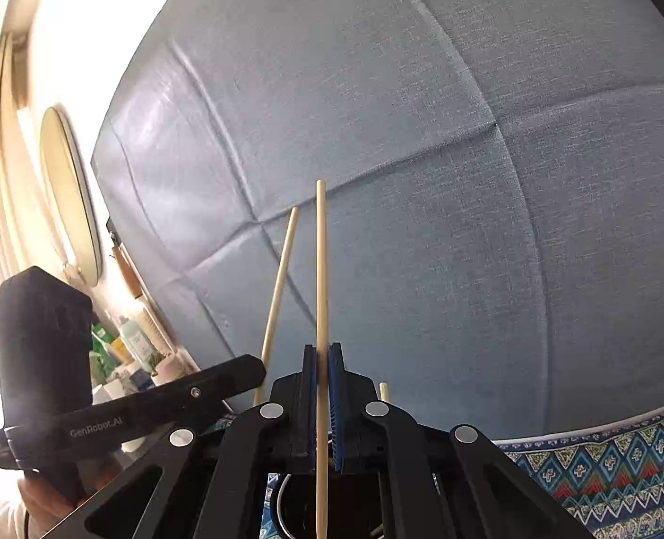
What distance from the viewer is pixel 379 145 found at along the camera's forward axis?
7.05 inches

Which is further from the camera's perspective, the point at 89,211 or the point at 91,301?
the point at 89,211

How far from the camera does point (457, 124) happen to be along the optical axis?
150 millimetres

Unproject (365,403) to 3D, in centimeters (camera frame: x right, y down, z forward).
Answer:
(1.1, 4.3, 8.5)

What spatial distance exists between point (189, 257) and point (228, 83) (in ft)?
0.74

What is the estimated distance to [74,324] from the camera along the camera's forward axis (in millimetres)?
135

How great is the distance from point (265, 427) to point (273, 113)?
0.22m

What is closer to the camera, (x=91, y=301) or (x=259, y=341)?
(x=91, y=301)

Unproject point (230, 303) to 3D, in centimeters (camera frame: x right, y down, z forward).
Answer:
(-12.6, 4.2, 34.5)

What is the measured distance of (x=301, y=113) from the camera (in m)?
0.19

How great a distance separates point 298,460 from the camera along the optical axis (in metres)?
0.06

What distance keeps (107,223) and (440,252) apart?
0.61m

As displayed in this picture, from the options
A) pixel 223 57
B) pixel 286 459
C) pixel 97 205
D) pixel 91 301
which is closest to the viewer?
pixel 286 459

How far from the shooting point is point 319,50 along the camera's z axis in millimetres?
164

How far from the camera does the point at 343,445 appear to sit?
2.67 inches

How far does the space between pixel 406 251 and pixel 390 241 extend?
0.01 meters

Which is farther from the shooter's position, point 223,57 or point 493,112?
point 223,57

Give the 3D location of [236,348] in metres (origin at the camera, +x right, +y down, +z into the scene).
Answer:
(-0.139, 0.114, 0.397)

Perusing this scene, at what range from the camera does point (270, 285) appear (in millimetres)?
291

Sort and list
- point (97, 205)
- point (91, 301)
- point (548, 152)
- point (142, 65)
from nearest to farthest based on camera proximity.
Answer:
point (548, 152), point (91, 301), point (142, 65), point (97, 205)

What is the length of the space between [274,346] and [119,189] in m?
0.37

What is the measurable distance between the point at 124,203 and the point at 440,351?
503mm

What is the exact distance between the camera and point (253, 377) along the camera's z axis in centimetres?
14.4
